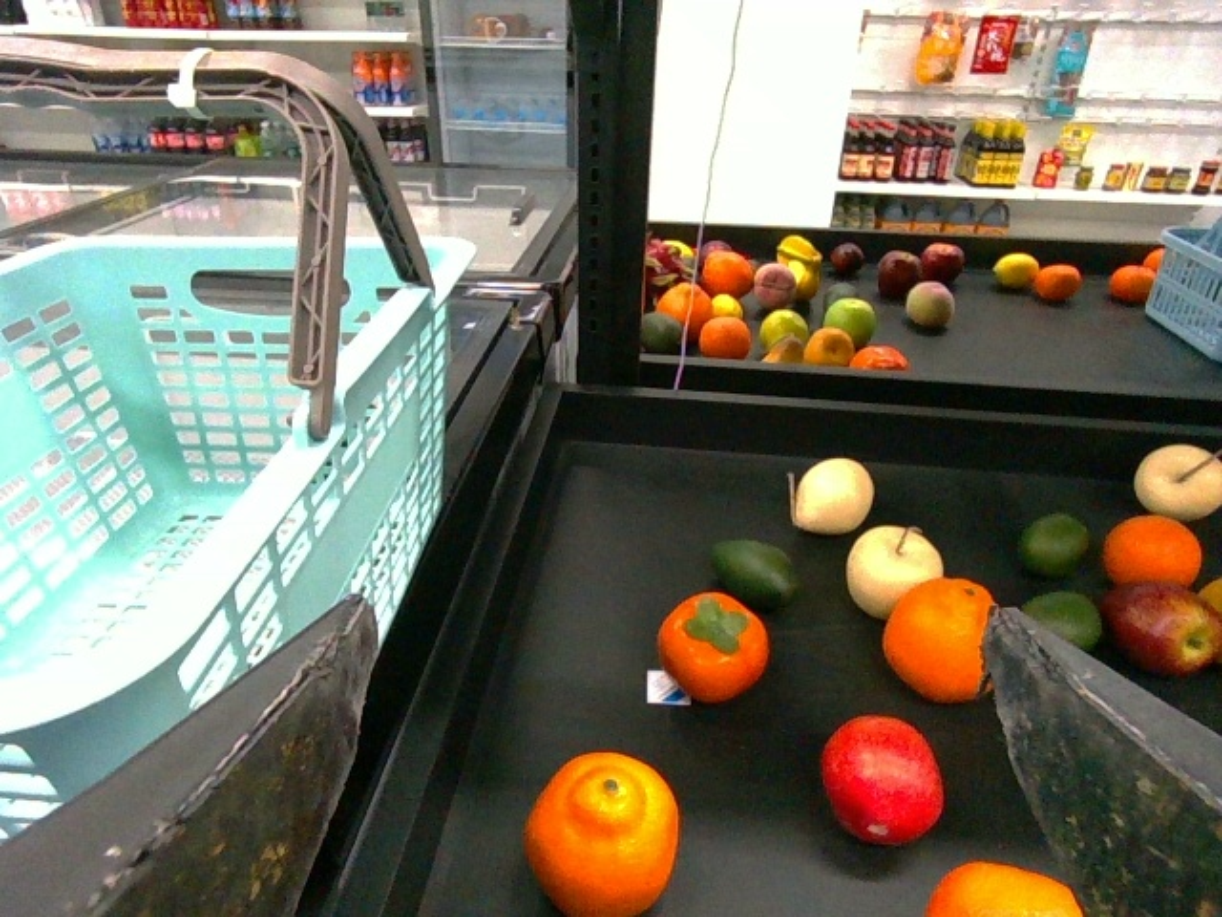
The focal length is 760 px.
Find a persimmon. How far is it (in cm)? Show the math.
Position in the image: (711, 644)
Endpoints: (674, 608), (751, 685)
Apparent span = sqrt((751 - 674)^2 + (685 - 608)^2) = 109 px
True span ≈ 8.3 cm
Distance from the camera = focal length * true span / apparent span = 760 * 8.3 / 109 = 57.9 cm
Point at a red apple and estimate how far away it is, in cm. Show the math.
Position in the image: (881, 780)
Endpoints: (830, 799), (937, 759)
Apparent span = sqrt((937 - 830)^2 + (799 - 759)^2) = 114 px
True span ≈ 7.6 cm
Distance from the camera = focal length * true span / apparent span = 760 * 7.6 / 114 = 50.7 cm
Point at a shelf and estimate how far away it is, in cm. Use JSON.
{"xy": [571, 556], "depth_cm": 76.7}
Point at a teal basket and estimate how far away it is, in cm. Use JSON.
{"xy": [170, 480], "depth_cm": 54.3}
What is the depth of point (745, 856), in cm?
49.9
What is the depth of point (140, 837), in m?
0.060
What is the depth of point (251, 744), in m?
0.072
